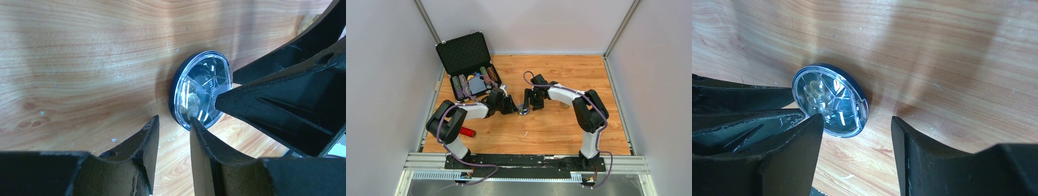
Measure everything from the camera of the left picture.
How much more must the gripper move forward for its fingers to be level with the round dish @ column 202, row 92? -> Approx. 2.8 centimetres
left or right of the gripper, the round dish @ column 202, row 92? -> Right
